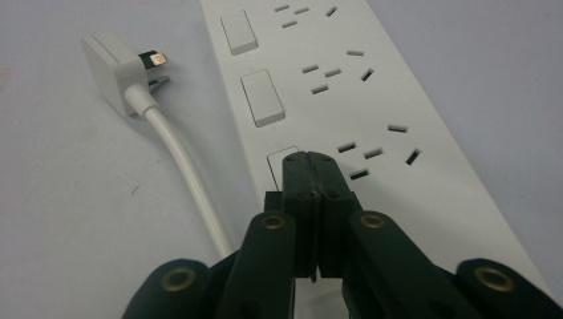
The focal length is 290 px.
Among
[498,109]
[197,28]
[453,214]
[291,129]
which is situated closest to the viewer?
[453,214]

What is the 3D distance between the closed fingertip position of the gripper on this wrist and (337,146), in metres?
0.021

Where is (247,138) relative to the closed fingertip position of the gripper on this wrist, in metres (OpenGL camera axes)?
(-0.023, 0.015, -0.015)

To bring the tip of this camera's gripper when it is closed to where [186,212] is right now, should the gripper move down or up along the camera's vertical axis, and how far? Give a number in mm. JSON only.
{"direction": "down", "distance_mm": 20}

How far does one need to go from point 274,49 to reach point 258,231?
0.106 m

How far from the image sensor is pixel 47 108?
176 mm

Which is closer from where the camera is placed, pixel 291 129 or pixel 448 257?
pixel 448 257

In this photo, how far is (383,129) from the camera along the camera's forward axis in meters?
0.123

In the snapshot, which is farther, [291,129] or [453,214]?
[291,129]

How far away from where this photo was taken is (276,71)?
0.140 m

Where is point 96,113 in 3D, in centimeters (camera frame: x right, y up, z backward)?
(-11.0, 2.7, -17.1)

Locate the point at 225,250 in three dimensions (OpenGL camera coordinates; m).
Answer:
(-0.023, -0.037, -0.117)

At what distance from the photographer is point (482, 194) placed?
0.355 feet

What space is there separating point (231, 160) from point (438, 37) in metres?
0.139

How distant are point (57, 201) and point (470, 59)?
0.237 metres

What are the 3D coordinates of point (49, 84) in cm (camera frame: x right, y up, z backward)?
(-14.8, 4.8, -18.3)

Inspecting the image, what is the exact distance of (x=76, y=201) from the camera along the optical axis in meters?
0.150

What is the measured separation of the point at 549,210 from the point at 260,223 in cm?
13.7

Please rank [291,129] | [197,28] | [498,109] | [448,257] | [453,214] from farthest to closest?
[197,28] > [498,109] > [291,129] > [453,214] > [448,257]

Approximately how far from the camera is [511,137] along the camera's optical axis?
5.58 inches

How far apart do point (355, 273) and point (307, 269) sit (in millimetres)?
16

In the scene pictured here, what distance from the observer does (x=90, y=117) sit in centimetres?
17.0

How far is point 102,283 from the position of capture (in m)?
0.133

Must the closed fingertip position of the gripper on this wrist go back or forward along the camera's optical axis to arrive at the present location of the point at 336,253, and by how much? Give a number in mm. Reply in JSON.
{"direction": "back", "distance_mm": 37}

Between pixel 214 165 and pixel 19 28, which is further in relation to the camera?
pixel 19 28

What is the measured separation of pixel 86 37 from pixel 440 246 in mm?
180

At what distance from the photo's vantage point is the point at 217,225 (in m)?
0.123
